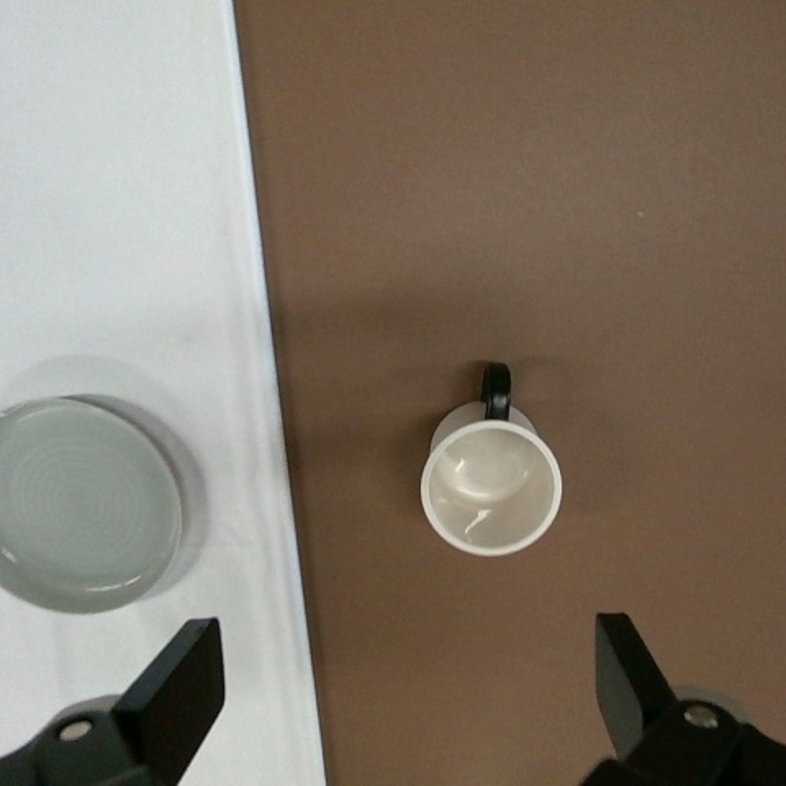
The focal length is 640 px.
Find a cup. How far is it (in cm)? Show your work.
Position in the image: (492, 483)
Opposite edges: (452, 413), (523, 547)
Size in the image = √((523 − 452)² + (547 − 413)²) = 152 px
Real size ≈ 11.1 cm
Depth = focal length × real size ÷ size in the image = 640 × 11.1 ÷ 152 = 46.7 cm
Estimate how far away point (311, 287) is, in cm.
48.2
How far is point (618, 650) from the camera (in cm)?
12.7
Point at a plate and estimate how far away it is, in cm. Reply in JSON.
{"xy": [66, 498], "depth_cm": 51.8}
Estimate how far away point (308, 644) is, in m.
0.55
